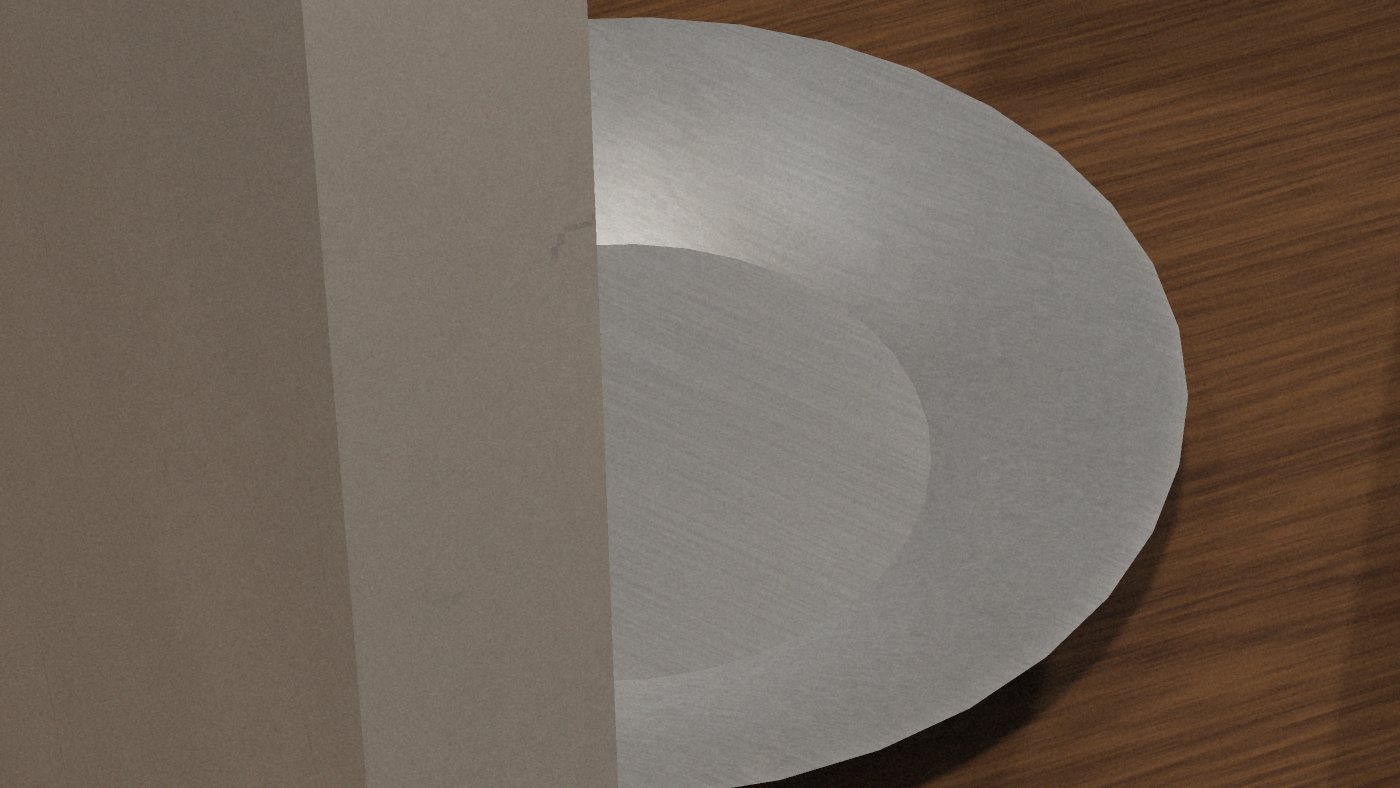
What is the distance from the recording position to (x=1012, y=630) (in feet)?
2.26

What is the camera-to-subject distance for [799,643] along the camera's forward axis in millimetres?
703

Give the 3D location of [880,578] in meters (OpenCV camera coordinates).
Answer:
(0.023, 0.023, 0.713)

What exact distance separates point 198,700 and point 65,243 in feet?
0.14

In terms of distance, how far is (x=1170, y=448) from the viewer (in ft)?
2.33

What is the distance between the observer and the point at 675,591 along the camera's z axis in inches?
28.04

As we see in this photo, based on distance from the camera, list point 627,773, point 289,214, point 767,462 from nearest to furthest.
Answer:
point 289,214 < point 627,773 < point 767,462

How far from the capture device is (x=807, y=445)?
731mm

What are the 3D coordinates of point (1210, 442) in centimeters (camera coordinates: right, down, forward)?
(6.6, 0.6, 73.6)

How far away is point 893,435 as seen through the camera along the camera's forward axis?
2.403 ft

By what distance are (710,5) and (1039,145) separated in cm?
7.0

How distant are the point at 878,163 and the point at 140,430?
0.29m

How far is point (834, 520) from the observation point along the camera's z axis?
0.72m

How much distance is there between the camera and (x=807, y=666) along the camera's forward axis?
69.5 centimetres

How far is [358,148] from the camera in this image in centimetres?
38.5

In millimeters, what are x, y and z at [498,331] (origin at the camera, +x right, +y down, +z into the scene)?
(-14, -4, 401)

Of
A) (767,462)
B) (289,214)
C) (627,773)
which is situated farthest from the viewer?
(767,462)

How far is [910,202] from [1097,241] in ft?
0.09

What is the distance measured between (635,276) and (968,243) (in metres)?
0.04

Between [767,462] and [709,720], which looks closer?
[709,720]

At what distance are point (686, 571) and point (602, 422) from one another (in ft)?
1.00

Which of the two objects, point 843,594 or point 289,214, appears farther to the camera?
point 843,594
